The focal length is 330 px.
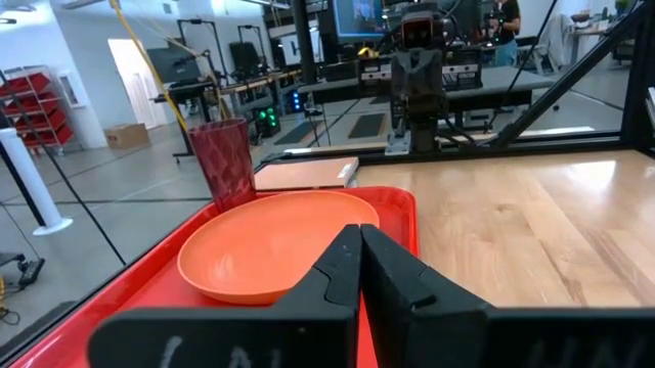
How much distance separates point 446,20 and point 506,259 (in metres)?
0.381

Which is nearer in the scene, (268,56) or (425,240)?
(425,240)

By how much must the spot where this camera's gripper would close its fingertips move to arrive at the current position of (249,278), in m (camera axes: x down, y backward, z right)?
(0.090, -0.286, -0.107)

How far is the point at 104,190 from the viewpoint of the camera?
13.050 feet

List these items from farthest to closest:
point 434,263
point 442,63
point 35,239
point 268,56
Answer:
point 268,56 > point 35,239 > point 442,63 > point 434,263

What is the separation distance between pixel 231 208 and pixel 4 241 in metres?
3.685

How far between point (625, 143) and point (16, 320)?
2762 millimetres

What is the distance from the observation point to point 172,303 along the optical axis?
38.2 cm

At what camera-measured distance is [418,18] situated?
490 millimetres

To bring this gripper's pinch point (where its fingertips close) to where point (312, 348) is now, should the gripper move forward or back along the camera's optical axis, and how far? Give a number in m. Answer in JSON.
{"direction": "back", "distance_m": 0.074}

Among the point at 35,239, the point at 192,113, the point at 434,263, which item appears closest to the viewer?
the point at 434,263

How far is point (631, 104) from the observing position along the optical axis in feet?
1.867

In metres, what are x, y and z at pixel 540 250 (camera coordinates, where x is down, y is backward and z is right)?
(0.072, -0.370, 0.237)

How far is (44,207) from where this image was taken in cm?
297.5

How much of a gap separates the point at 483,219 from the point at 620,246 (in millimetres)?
144

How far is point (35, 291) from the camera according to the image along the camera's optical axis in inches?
83.08

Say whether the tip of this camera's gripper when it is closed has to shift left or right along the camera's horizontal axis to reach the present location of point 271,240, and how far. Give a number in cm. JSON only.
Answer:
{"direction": "left", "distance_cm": 9.4}

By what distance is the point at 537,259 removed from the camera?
1.173 ft

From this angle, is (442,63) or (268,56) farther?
(268,56)

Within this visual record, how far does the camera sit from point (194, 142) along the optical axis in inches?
19.20

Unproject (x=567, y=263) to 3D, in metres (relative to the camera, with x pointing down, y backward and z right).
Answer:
(0.080, -0.345, 0.250)

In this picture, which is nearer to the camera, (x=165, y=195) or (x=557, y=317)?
(x=557, y=317)

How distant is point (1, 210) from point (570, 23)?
6789 millimetres

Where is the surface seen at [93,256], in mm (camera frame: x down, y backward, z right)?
(516, -2457, -1773)

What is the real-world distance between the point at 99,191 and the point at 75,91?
9.216ft

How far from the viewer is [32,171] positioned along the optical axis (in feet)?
9.513

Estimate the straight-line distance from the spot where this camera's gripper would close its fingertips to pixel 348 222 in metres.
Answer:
0.352
